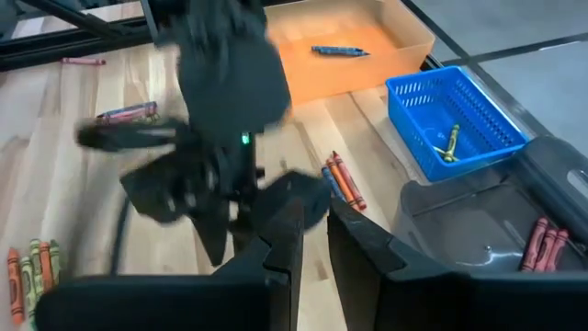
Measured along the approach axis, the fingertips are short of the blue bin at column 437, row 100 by 0.358 m.
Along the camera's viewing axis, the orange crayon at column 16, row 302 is 0.304 m out.
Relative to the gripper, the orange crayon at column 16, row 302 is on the left.
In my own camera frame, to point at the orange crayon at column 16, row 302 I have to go down.
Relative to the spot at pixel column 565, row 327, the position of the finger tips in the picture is higher.
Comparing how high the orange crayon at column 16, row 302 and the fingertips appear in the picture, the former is lower.
